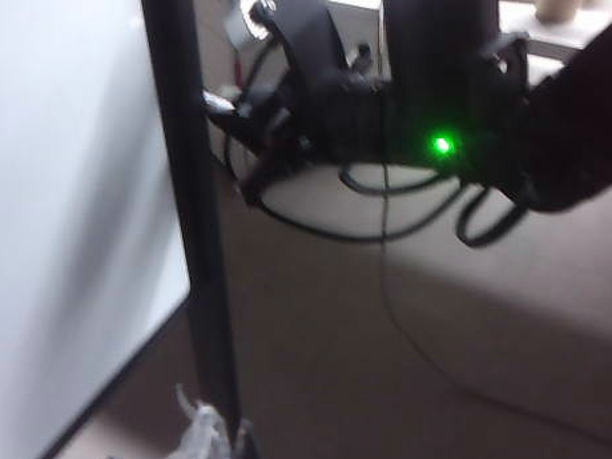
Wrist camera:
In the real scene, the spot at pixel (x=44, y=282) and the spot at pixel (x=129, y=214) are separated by 8 cm, point to point.
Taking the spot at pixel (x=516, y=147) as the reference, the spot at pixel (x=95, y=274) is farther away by 11 cm.
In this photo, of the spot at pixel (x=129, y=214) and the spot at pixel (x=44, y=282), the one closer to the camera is the spot at pixel (x=44, y=282).
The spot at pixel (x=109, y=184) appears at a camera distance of 39 cm.
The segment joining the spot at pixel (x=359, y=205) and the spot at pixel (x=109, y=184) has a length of 131 cm.
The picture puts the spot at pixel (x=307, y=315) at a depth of 138 cm.
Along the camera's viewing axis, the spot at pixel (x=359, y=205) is 168 cm out.
